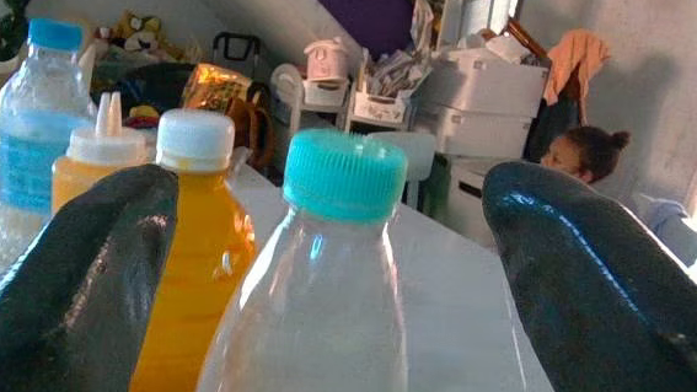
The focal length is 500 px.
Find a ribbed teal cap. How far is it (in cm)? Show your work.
Position in the image: (343, 177)
Edges: (287, 166), (403, 189)
Span in pixels = √((403 − 287)² + (189 − 166)²) = 118 px
Real span ≈ 2.9 cm
Depth = focal length × real span ÷ span in pixels = 500 × 2.9 ÷ 118 = 12.3 cm
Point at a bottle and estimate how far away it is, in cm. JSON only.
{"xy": [305, 374], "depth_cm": 11.6}
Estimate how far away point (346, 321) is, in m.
0.118
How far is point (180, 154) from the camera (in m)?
0.182
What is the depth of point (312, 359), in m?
0.116
